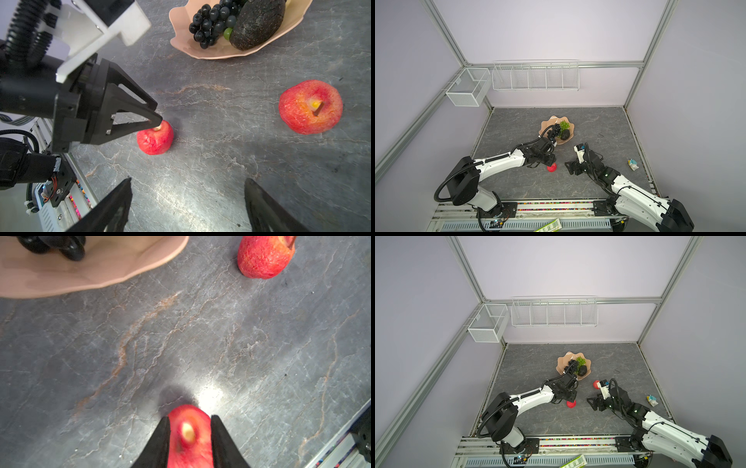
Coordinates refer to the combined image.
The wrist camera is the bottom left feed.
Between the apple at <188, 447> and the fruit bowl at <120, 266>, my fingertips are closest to the apple.
